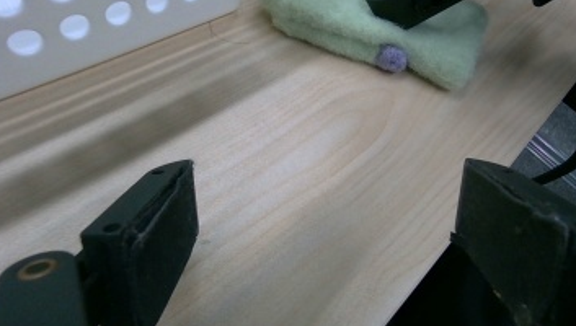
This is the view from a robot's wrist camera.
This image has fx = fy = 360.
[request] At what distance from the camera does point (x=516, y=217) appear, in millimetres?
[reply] That's 69 millimetres.
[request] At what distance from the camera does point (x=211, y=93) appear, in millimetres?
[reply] That's 144 millimetres.
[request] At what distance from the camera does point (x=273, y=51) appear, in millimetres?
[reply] That's 163 millimetres.
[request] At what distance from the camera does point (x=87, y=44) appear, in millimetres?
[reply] That's 125 millimetres.
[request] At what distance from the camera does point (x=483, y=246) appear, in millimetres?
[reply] That's 81 millimetres.
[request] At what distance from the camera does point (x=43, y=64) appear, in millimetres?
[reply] That's 119 millimetres.
